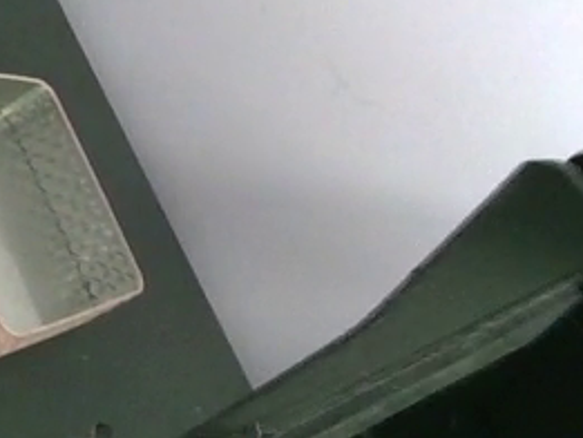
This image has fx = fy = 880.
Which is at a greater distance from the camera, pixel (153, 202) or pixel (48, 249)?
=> pixel (153, 202)
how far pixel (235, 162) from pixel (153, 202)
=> approximately 9.2 centimetres
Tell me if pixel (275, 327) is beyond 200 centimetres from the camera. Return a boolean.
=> false
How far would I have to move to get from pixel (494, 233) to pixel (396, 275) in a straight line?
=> approximately 69.9 centimetres
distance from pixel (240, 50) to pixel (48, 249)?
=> approximately 31.4 centimetres
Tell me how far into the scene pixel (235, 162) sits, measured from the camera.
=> approximately 85.2 centimetres
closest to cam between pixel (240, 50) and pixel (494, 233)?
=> pixel (494, 233)
